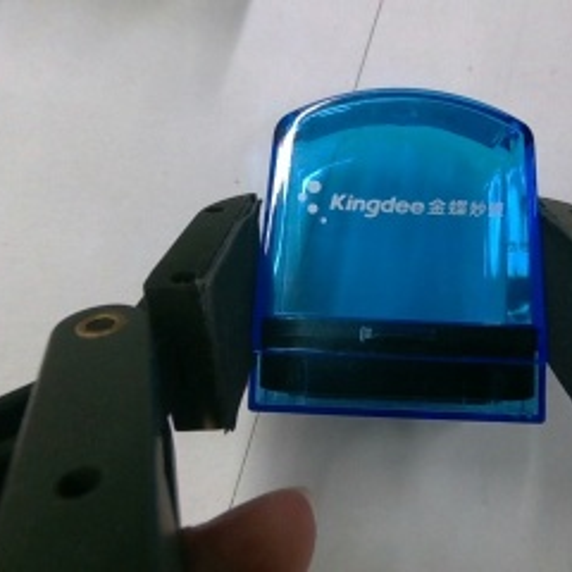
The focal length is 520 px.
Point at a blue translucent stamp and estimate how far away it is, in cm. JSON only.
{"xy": [401, 325], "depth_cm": 9.2}
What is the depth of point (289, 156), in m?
0.100
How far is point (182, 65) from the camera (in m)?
0.133
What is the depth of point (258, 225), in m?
0.101
